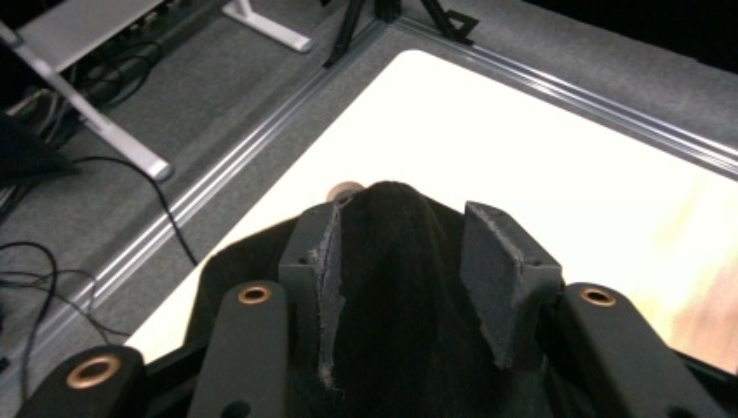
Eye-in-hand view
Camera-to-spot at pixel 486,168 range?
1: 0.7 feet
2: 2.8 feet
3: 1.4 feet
3
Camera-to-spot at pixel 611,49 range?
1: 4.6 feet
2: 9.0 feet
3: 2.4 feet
1
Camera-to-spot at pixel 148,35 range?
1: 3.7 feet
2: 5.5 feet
2
